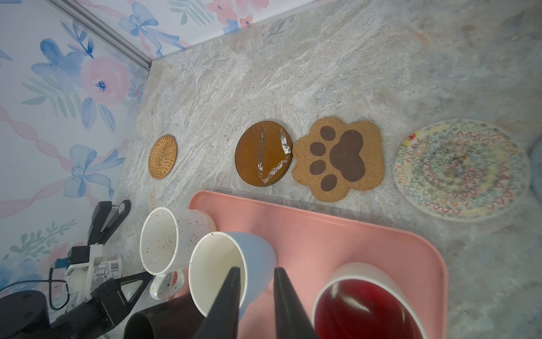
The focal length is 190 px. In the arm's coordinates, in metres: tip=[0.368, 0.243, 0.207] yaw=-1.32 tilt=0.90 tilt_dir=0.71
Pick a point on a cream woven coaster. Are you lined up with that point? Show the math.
Cream woven coaster: pixel (461, 170)
Where the gripper would land if it went straight down: (329, 252)
Gap right in the picture ≈ 0.148 m
Gap up in the picture ≈ 0.084 m
Picture right, in the arm's axes = (cos(yaw), sin(yaw)) = (cos(-1.32), sin(-1.32)) = (0.248, -0.969)
Picture up, in the arm's axes = (-sin(yaw), cos(yaw)) = (0.969, 0.248)
Move = gap right · picture right + gap up · picture up = 0.148 · (0.248, -0.969) + 0.084 · (0.969, 0.248) = (0.118, -0.123) m
Target = tip + move = (0.368, 0.243) + (0.118, -0.123) = (0.486, 0.120) m
Distance to move = √(0.118² + (-0.123)²) = 0.170 m
Lined up (within 0.02 m)? 0.170 ≥ 0.02, so no
